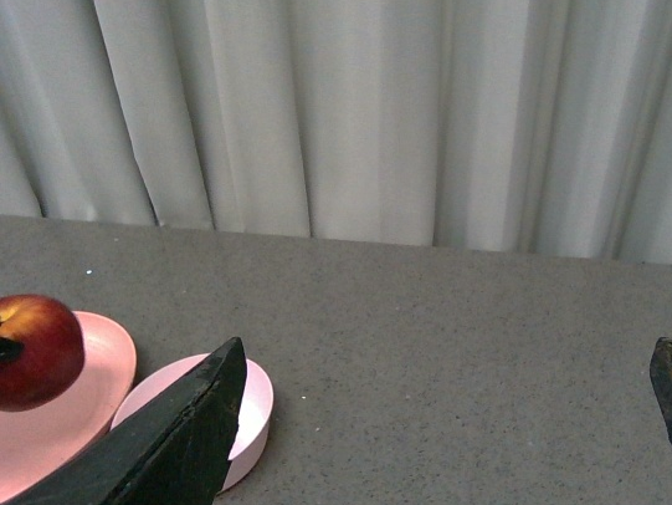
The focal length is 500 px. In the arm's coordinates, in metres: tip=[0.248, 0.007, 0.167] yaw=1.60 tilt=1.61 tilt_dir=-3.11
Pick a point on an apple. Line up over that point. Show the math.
Apple: pixel (39, 350)
Going straight down, the gripper lands: below the image
Error right in the image ~ -0.279 m
Error up in the image ~ 0.202 m
Image right, in the arm's axes = (cos(yaw), sin(yaw)) = (cos(1.60), sin(1.60)) = (-0.029, 1.000)
Image up, in the arm's axes = (-sin(yaw), cos(yaw)) = (-1.000, -0.029)
Move = error right * image right + error up * image up = -0.279 * (-0.029, 1.000) + 0.202 * (-1.000, -0.029) = (-0.194, -0.285) m
New position = tip + move = (0.248, 0.007) + (-0.194, -0.285) = (0.054, -0.278) m
Length of the move = sqrt((-0.194)**2 + (-0.285)**2) = 0.345 m
Lined up before the move (within 0.02 m)? 0.345 >= 0.02, so no
